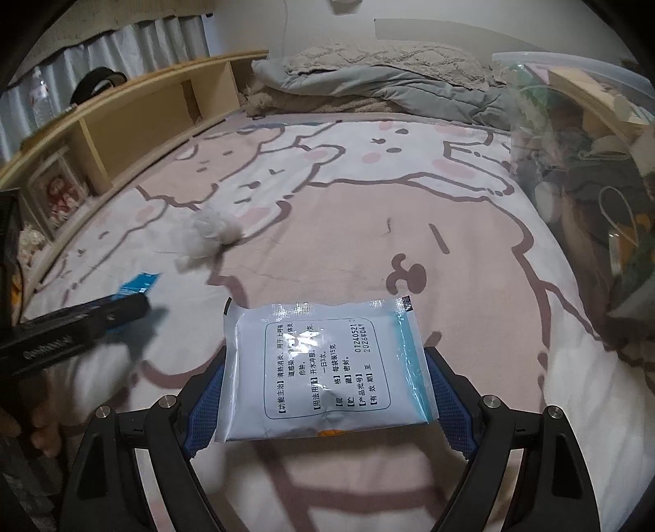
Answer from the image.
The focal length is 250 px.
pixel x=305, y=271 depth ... 19 centimetres.
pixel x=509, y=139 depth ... 34 centimetres.
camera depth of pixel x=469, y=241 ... 19 centimetres.
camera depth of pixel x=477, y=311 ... 14 centimetres.
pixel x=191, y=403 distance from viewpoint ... 7 centimetres.
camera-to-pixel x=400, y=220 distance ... 22 centimetres.
